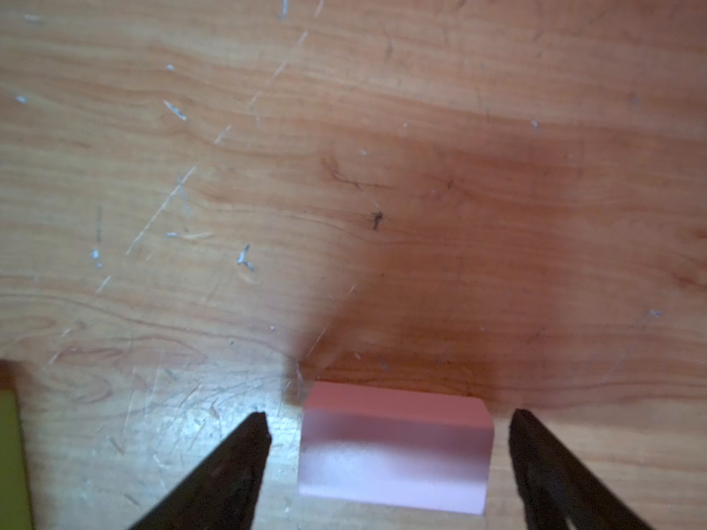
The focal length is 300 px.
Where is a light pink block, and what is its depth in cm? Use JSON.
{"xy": [394, 453], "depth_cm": 8.5}
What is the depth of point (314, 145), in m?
0.099
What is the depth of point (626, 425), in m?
0.107
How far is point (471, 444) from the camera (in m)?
0.085
